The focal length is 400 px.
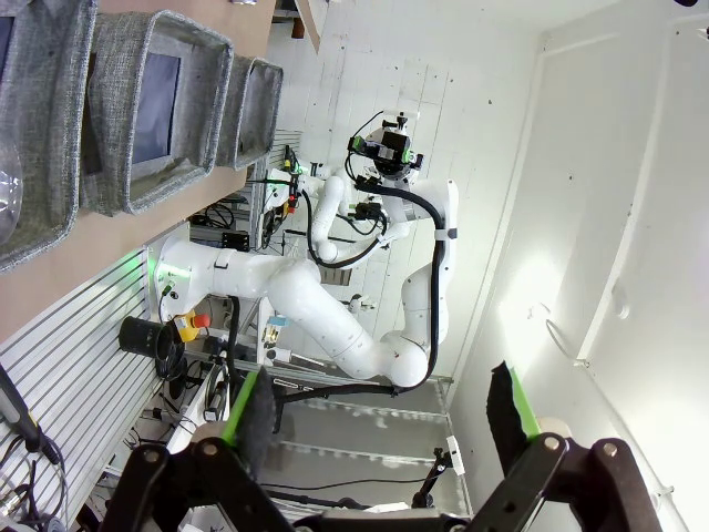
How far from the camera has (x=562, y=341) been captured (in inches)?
92.05

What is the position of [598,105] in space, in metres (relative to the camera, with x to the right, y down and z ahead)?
(1.577, -1.090, 2.158)

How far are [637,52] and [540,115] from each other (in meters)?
1.39

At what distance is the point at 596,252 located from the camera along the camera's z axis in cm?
212.0

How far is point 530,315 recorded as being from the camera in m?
2.90

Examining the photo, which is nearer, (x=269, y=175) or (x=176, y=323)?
(x=176, y=323)

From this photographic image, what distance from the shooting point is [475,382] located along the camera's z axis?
3735 millimetres

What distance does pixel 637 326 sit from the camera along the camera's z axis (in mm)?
1657

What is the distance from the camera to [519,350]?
2.95 m

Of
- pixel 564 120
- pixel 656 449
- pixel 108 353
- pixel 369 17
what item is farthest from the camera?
pixel 369 17

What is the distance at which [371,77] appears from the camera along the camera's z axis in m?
3.23

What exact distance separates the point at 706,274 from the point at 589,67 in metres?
1.78

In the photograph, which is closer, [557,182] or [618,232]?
[618,232]

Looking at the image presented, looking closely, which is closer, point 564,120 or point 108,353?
point 108,353

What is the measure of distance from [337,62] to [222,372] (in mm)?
2924

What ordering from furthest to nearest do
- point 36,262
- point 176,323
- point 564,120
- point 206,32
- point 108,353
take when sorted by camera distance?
point 564,120 > point 176,323 > point 108,353 > point 206,32 > point 36,262

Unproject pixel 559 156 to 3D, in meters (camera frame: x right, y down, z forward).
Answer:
(1.514, -0.865, 2.688)

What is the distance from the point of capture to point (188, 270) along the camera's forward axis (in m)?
0.89

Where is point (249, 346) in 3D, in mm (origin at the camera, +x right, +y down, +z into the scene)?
(-647, 442, 2296)

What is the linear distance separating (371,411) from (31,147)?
12.651 feet

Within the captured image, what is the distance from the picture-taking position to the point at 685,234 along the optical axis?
1.38 m

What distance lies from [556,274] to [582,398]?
36.51 inches

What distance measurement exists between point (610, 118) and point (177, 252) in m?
2.46
